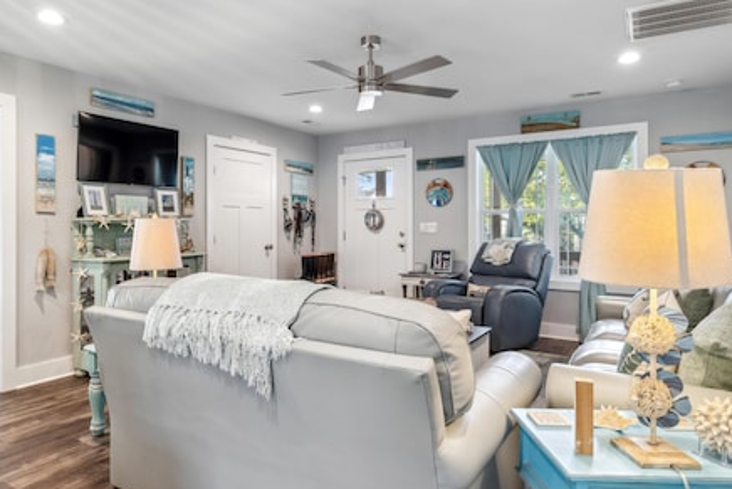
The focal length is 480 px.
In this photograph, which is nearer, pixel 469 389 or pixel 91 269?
pixel 469 389

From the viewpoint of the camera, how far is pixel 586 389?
1.36m

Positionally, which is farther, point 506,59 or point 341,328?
point 506,59

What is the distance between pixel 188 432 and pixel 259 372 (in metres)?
0.53

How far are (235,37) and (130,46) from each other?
2.62 ft

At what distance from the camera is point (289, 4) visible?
2.70m

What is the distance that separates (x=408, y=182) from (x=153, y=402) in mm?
4755

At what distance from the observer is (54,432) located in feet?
9.08

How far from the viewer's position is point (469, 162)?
5.78 meters

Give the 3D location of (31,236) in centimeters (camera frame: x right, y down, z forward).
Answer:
(-257, -7, 358)

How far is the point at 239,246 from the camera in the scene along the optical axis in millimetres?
5545

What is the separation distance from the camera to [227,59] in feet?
11.9

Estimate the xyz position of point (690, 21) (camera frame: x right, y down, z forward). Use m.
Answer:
(2.00, -1.39, 2.99)

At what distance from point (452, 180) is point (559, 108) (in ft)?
4.67

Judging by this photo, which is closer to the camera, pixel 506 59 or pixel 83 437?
pixel 83 437

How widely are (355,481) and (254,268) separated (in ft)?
15.0

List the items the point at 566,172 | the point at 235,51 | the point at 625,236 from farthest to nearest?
the point at 566,172, the point at 235,51, the point at 625,236

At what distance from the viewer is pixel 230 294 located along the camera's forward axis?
1.64 meters

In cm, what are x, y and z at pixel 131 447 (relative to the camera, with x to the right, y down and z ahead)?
(-99, 85, 203)

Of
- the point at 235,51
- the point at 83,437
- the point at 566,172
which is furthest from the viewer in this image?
the point at 566,172

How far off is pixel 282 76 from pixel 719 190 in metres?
3.48

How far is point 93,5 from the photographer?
8.72ft

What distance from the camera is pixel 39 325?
3.65 meters
